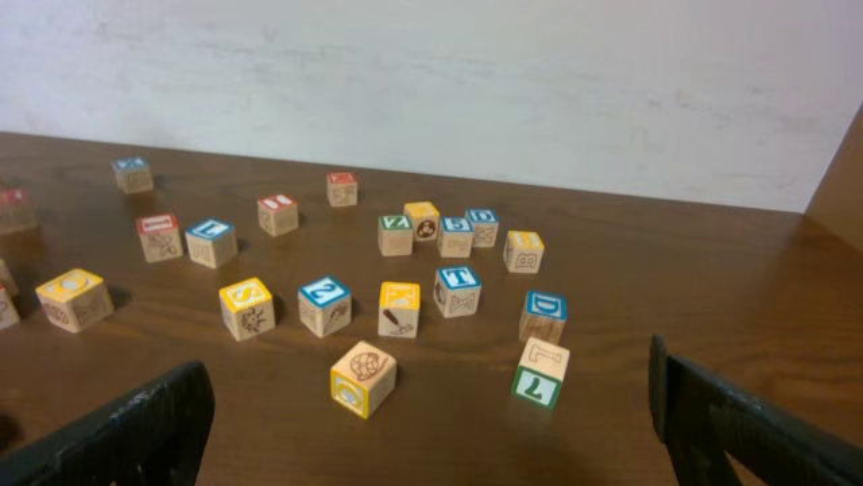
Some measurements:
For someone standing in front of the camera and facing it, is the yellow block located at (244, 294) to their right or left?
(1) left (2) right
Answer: (2) right
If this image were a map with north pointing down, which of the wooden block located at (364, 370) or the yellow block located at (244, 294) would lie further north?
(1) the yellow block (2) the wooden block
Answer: (2) the wooden block
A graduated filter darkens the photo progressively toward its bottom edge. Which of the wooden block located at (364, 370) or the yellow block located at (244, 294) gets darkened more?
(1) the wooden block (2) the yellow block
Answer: (1) the wooden block
